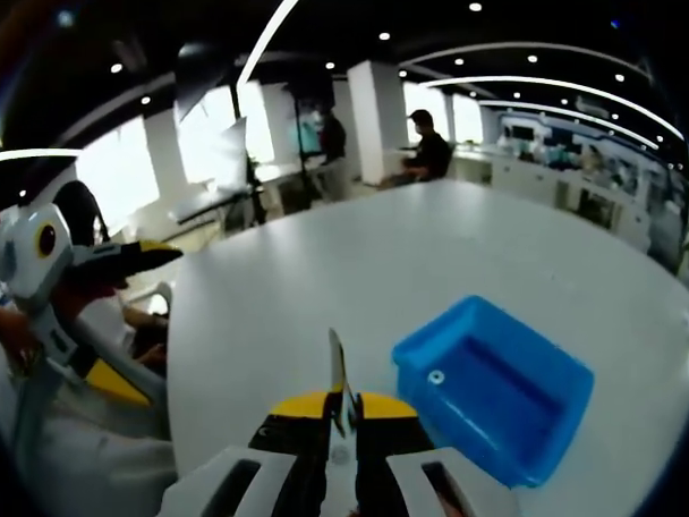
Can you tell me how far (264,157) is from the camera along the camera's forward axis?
12.609 ft

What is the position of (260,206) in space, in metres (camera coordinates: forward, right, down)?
(0.874, -0.324, -0.202)

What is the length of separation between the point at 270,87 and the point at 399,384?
469.4 centimetres

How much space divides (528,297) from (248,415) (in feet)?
1.305

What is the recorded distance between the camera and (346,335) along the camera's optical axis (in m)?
0.279

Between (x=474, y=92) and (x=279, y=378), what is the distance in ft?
21.110

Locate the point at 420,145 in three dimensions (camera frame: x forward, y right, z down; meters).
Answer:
(1.753, 0.624, -0.933)

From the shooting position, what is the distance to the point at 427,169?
177.5 cm

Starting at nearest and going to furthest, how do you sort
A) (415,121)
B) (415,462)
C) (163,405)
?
1. (415,462)
2. (163,405)
3. (415,121)

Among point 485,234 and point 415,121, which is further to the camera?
point 415,121

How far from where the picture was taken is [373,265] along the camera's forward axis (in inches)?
16.34

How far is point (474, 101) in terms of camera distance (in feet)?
13.833

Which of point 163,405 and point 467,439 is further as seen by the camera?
point 163,405

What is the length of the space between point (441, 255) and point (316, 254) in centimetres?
24.1

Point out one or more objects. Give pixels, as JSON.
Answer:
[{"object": "tweezers", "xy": [333, 375]}]

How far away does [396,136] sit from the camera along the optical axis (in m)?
3.484

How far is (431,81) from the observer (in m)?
3.710

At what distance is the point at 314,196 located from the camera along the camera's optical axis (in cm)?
228.7
